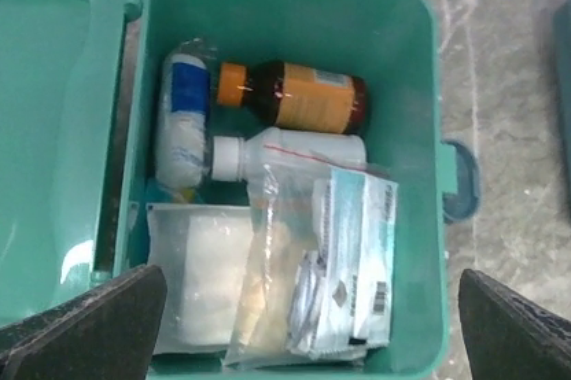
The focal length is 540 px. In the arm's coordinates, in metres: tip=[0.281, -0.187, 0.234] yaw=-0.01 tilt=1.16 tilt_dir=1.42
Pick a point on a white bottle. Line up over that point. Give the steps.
White bottle: at (239, 158)
Going straight down, the gripper lands at: (246, 322)
Error right in the picture ≈ -0.006 m
Error up in the picture ≈ 0.105 m
Picture right, in the arm's axes = (cos(yaw), sin(yaw)) = (cos(-0.01), sin(-0.01)) = (1.000, -0.010)
Picture up, in the arm's axes = (-sin(yaw), cos(yaw)) = (0.010, 1.000)
Move = error right × picture right + error up × picture up = -0.006 × (1.000, -0.010) + 0.105 × (0.010, 1.000) = (-0.005, 0.105) m
New position = tip + move = (0.281, -0.187) + (-0.005, 0.105) = (0.276, -0.082) m
Distance to move = √((-0.005)² + 0.105²) = 0.105 m
Lined up before the move (within 0.02 m)? 0.105 ≥ 0.02, so no
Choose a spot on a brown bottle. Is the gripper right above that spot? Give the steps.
Brown bottle: at (291, 96)
Going straight down, the gripper lands at: (246, 322)
Error right in the picture ≈ 0.025 m
Error up in the picture ≈ 0.148 m
Picture right, in the arm's axes = (cos(yaw), sin(yaw)) = (cos(-0.01), sin(-0.01)) = (1.000, -0.010)
Picture up, in the arm's axes = (-sin(yaw), cos(yaw)) = (0.010, 1.000)
Move = error right × picture right + error up × picture up = 0.025 × (1.000, -0.010) + 0.148 × (0.010, 1.000) = (0.026, 0.148) m
New position = tip + move = (0.281, -0.187) + (0.026, 0.148) = (0.307, -0.039) m
Distance to move = √(0.026² + 0.148²) = 0.150 m
Lined up (within 0.02 m)? 0.150 ≥ 0.02, so no
